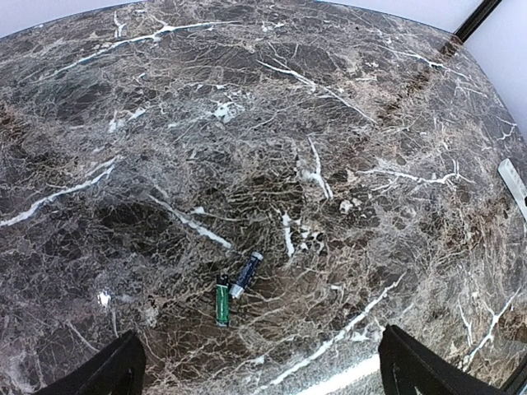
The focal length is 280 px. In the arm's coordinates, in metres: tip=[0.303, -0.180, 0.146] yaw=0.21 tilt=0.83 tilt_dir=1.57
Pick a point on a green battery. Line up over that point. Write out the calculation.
Green battery: at (222, 279)
Going straight down, the gripper lands at: (225, 326)
Offset right in the image ~ -0.002 m
Offset up in the image ~ 0.038 m
Image right, in the arm's axes = (cos(yaw), sin(yaw)) = (cos(0.21), sin(0.21)) = (0.978, 0.208)
Image up, in the arm's axes = (-sin(yaw), cos(yaw)) = (-0.208, 0.978)
Move = offset right * image right + offset up * image up = -0.002 * (0.978, 0.208) + 0.038 * (-0.208, 0.978) = (-0.010, 0.037) m
New position = tip + move = (0.303, -0.180) + (-0.010, 0.037) = (0.293, -0.143) m
Length of the move = sqrt((-0.010)**2 + 0.037**2) = 0.038 m
Already lined up (within 0.02 m)? 0.038 >= 0.02, so no
